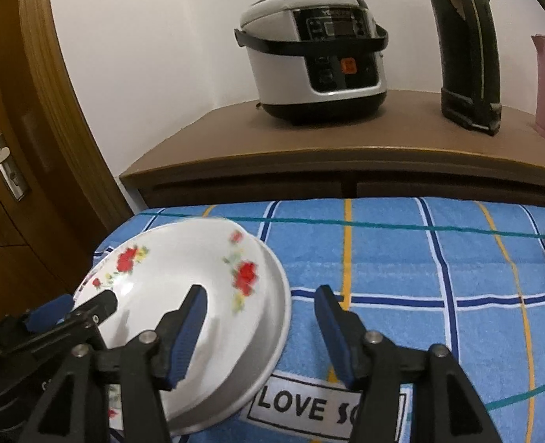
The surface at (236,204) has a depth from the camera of 28.3 centimeters.
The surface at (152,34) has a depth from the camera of 36.9 centimeters.
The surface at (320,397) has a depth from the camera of 10.9 centimeters.
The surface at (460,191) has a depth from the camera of 22.2 centimeters.
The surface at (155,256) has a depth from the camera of 19.4 centimeters.
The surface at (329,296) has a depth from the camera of 10.5 centimeters.
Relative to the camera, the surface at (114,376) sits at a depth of 5.7 centimeters.
